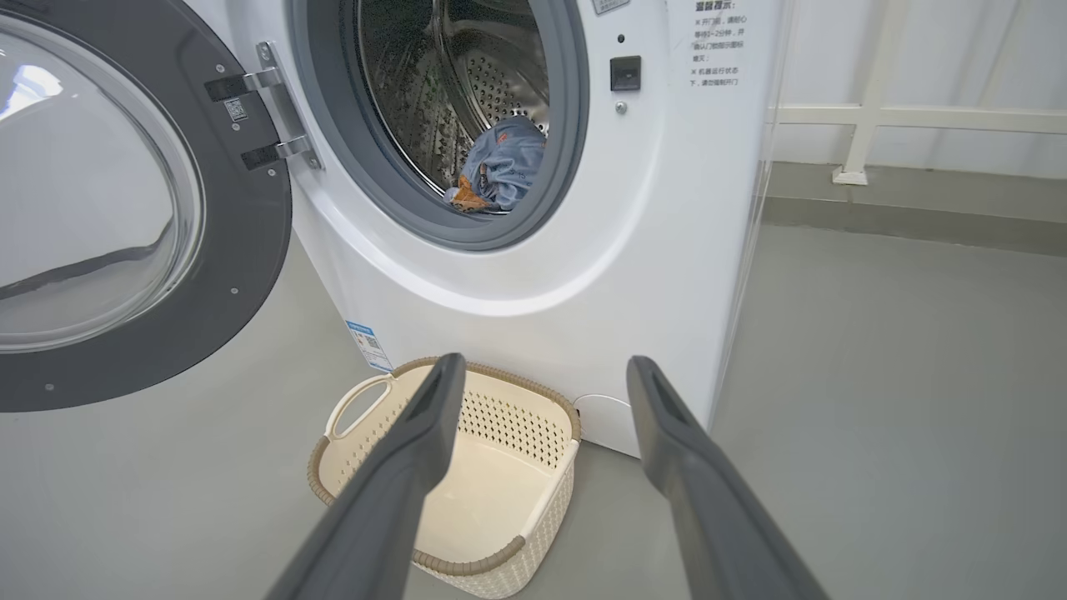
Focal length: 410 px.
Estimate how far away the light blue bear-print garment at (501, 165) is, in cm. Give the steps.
Real size ≈ 11.2 cm
Opposite edges: (479, 195), (533, 124)
Apparent size = √((533 - 479)² + (195 - 124)²) = 89 px
Depth = focal length · real size / apparent size = 410 · 11.2 / 89 = 51.6 cm
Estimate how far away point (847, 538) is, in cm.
39.5
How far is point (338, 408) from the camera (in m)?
0.471
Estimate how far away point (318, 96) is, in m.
0.427
